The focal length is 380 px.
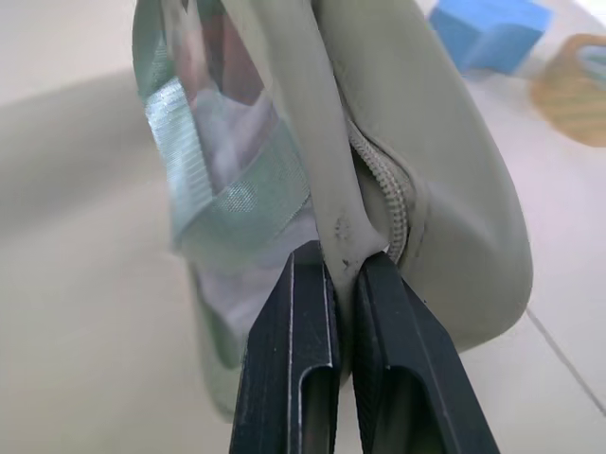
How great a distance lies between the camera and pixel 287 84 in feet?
0.262

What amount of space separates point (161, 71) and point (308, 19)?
0.438 feet

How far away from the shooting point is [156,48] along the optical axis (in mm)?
191

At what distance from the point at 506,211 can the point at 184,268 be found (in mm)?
167

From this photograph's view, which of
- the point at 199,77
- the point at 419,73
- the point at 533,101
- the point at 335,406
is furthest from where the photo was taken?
the point at 533,101

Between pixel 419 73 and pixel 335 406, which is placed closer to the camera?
pixel 335 406

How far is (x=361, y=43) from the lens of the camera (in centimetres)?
10.4

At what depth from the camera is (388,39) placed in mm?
106

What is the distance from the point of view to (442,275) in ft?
0.301

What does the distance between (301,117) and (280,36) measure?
0.019 m

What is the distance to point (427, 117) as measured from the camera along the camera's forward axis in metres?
0.101

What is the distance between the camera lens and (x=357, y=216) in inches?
2.97

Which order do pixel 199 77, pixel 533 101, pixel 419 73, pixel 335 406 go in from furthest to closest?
pixel 533 101, pixel 199 77, pixel 419 73, pixel 335 406

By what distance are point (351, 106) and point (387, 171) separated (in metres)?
0.022

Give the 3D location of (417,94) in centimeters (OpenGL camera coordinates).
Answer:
(3.3, 3.7, -10.3)

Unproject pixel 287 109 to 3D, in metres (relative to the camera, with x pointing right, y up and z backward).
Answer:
(-0.002, 0.025, -0.080)

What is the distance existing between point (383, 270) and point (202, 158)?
12.3 centimetres

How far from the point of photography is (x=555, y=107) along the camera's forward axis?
0.338 metres

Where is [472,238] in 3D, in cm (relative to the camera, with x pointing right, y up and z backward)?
(4.2, -0.3, -9.1)

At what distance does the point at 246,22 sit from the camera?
0.084m

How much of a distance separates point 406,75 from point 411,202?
1.64 inches

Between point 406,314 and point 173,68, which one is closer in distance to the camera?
point 406,314

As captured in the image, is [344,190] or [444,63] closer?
[344,190]
